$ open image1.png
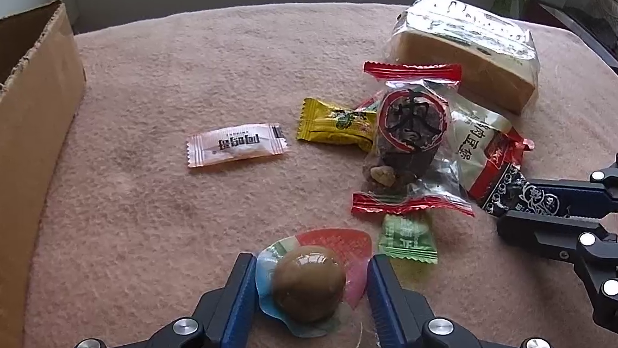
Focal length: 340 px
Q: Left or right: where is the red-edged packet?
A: Right.
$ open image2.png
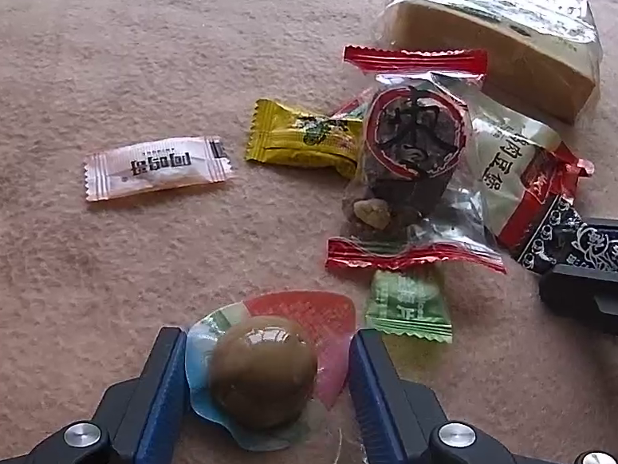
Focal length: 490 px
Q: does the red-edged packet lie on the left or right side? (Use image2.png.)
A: Right.
